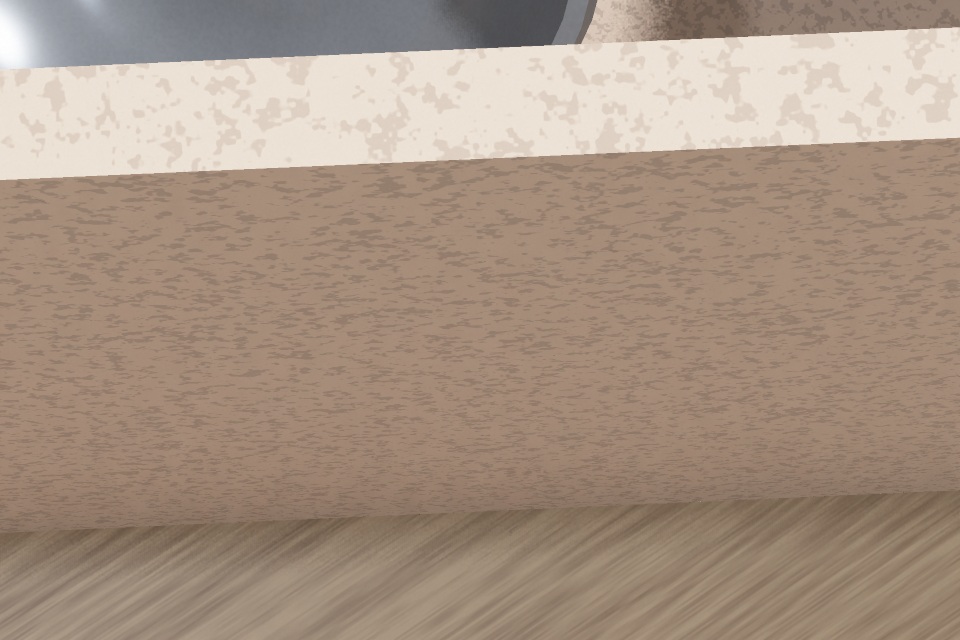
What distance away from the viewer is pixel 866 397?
1.076 feet

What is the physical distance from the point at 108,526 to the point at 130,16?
9.2 cm

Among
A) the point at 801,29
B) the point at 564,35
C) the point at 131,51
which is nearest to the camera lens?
the point at 564,35

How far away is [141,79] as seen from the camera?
8.22 inches

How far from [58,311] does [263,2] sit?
13.8 cm

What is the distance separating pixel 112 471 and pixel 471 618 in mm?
84

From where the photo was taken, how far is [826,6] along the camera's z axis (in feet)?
1.44

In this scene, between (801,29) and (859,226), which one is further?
(801,29)

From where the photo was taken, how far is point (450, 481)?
386 mm

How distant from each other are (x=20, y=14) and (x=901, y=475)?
0.17 meters

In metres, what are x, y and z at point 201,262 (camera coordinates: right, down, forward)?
(-0.028, -0.006, 0.238)

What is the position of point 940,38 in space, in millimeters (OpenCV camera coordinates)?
(41, -25, 209)

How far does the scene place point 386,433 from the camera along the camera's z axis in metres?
0.34

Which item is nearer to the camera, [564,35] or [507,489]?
[564,35]

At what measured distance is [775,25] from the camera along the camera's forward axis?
43.8 centimetres

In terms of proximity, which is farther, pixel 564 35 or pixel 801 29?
pixel 801 29

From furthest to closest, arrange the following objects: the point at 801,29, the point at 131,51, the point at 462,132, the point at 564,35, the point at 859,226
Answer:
the point at 801,29, the point at 131,51, the point at 564,35, the point at 859,226, the point at 462,132

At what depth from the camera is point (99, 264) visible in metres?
0.24

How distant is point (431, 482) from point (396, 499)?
18 mm

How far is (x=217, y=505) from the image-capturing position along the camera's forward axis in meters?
0.40

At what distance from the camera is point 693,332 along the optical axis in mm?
281

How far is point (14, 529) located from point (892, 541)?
0.16 metres

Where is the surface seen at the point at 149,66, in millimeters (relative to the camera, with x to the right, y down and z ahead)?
(-30, -23, 209)
